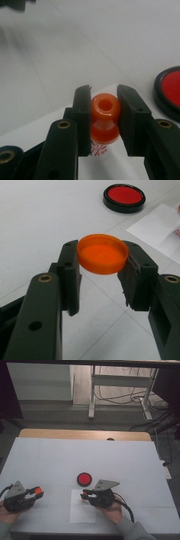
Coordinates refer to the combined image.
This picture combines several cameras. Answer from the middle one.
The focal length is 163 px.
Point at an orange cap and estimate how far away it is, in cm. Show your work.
Location: (103, 253)
Edge pixels: (78, 254), (128, 254)
Size in the image = 128 - 78 = 50 px
Real size ≈ 3.0 cm
Distance from the camera = focal length * real size / size in the image = 163 * 3.0 / 50 = 9.8 cm
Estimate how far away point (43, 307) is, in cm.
6.1
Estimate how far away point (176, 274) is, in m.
0.190
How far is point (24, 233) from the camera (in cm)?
21.7
